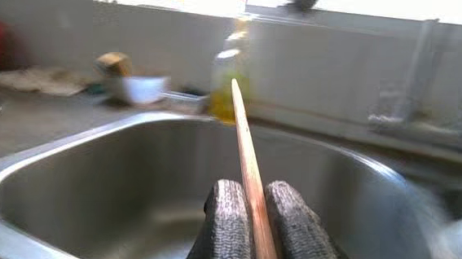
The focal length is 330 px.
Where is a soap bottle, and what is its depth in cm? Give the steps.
Location: (231, 63)
Opposite edges: (227, 123), (237, 18)
Span in the image = √((237 − 227)² + (123 − 18)²) = 105 px
Real span ≈ 18.7 cm
Depth = focal length × real span ÷ span in the image = 330 × 18.7 ÷ 105 = 58.8 cm
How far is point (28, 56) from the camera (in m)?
0.860
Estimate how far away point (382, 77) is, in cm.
55.4
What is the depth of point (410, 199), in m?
0.416
